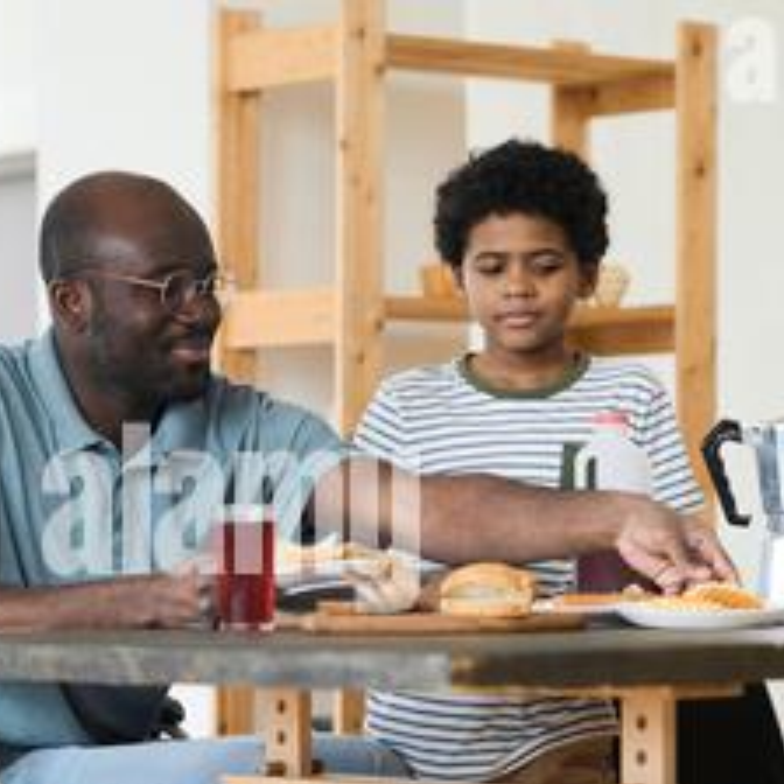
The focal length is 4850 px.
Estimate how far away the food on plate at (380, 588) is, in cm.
416.9
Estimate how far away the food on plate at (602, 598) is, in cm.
436.0
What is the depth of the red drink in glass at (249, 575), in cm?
406.5
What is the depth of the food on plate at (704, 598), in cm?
414.9
